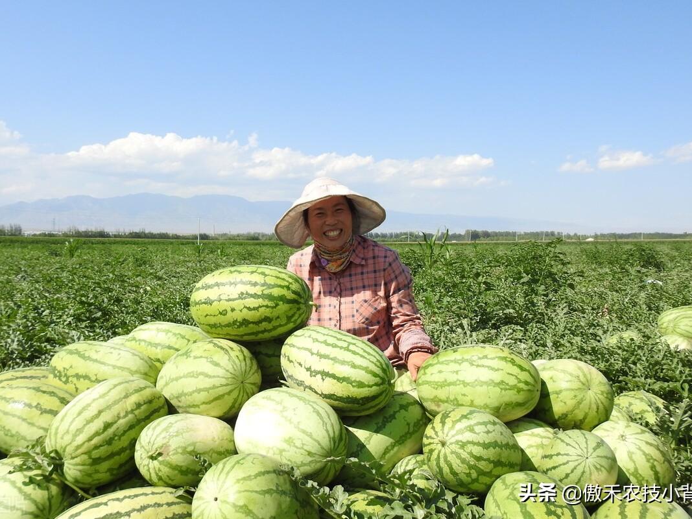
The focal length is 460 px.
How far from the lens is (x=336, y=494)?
1.67 meters

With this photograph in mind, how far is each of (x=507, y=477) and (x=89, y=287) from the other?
8.34 metres

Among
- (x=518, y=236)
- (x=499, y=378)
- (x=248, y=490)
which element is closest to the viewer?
(x=248, y=490)

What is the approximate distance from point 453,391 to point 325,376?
64 centimetres

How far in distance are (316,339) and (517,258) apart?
8.31 meters

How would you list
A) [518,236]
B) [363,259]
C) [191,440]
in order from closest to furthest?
1. [191,440]
2. [363,259]
3. [518,236]

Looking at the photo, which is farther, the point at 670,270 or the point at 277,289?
the point at 670,270

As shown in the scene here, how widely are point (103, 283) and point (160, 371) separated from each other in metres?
8.01

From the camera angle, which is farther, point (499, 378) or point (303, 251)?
point (303, 251)

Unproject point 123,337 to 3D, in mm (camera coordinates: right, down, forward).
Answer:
(-1355, 473, 2802)

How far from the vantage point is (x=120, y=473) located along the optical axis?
1.93 m

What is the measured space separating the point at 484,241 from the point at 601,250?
43.1 m

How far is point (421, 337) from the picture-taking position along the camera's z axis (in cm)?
321

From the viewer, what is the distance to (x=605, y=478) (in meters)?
1.93

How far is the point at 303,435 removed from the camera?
1829 millimetres

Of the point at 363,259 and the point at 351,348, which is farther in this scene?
the point at 363,259

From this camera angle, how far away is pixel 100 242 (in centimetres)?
5306

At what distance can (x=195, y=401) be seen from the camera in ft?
6.78

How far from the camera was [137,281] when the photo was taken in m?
11.9

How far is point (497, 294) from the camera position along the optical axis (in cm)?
757

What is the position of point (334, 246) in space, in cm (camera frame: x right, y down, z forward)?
(-9, -10, 360)

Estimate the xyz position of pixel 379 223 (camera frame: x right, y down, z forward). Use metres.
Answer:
(0.29, -0.31, 3.96)

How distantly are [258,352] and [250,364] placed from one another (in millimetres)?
214
